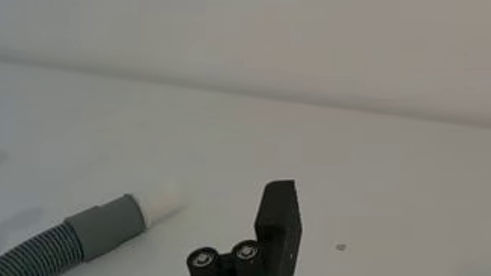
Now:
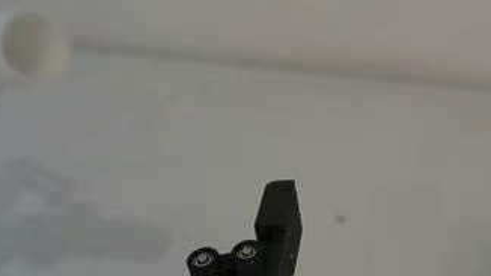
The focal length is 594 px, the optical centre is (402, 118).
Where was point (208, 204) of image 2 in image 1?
[212, 230]
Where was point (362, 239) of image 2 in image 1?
[362, 269]
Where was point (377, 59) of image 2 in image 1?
[377, 93]
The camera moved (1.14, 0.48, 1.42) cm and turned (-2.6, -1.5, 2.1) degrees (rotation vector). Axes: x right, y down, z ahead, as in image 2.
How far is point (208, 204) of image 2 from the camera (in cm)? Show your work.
Same point in image 1: (212, 230)
Lens distortion: small
Without the rotation = (212, 230) rotated by (2.6, 1.5, -2.1) degrees = (234, 208)
Shift in x = 234 - 208 = 26 px
Pixels from centre = 234 - 402 = -168 px
Depth = (focal length * move right - pixels from centre * move ahead) / shift = (594 * 1.14 - (-168) * 1.42) / 26 = (677.16 - (-238.56)) / 26 = 915.72 / 26 = 35.2 cm
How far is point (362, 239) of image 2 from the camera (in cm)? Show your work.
Same point in image 1: (362, 269)
Lens distortion: small
Without the rotation = (362, 269) rotated by (2.6, 1.5, -2.1) degrees = (383, 241)
Shift in x = 383 - 362 = 21 px
Pixels from centre = 383 - 402 = -19 px
Depth = (focal length * move right - pixels from centre * move ahead) / shift = (594 * 1.14 - (-19) * 1.42) / 21 = (677.16 - (-26.98)) / 21 = 704.14 / 21 = 33.5 cm
